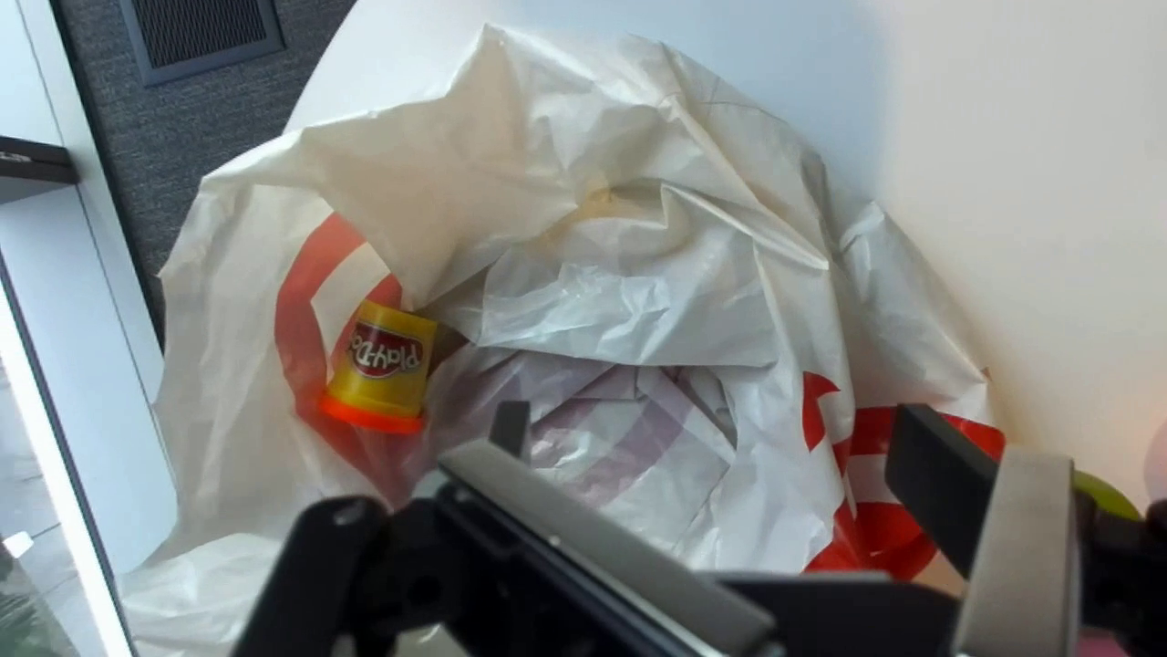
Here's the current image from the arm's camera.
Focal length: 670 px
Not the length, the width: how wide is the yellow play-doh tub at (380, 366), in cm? approximately 4.4 cm
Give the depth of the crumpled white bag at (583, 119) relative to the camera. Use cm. approximately 26.8 cm
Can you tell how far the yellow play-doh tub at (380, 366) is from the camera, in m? approximately 0.314 m
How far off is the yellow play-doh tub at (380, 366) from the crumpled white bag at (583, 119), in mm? approximately 146 mm
